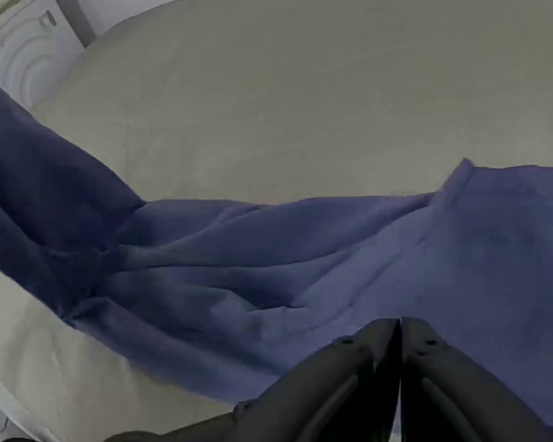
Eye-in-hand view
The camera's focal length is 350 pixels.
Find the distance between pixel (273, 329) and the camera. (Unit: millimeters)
It's about 201 millimeters away.
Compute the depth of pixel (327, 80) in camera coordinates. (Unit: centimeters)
The camera is 35.3 centimeters from pixel (327, 80).
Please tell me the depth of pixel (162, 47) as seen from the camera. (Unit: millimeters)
Estimated at 699 millimeters.
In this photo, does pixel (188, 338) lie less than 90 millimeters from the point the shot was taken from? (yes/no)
no
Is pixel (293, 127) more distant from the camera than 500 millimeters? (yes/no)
no
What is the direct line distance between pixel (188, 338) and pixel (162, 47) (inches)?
It's about 26.5 inches.
